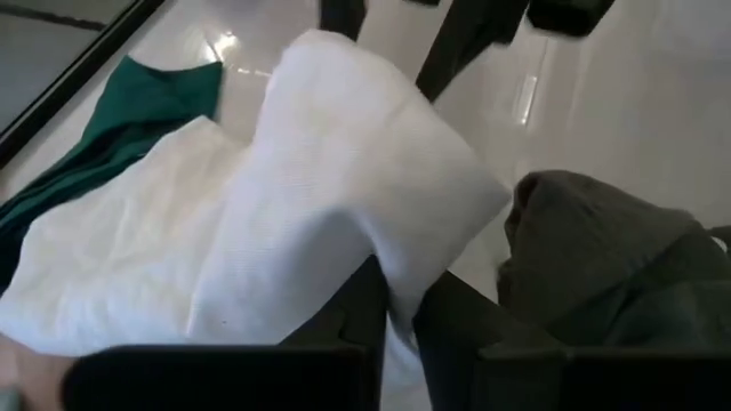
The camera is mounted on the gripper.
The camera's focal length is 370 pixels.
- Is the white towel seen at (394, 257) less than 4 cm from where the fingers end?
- Yes.
